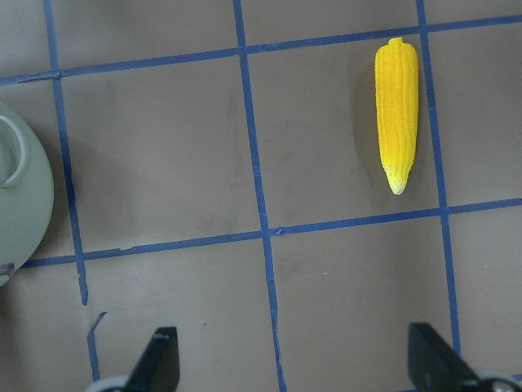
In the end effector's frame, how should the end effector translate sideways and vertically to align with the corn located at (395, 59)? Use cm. right 14.2 cm; up 18.9 cm
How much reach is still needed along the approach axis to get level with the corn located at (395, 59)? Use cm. 30.7 cm
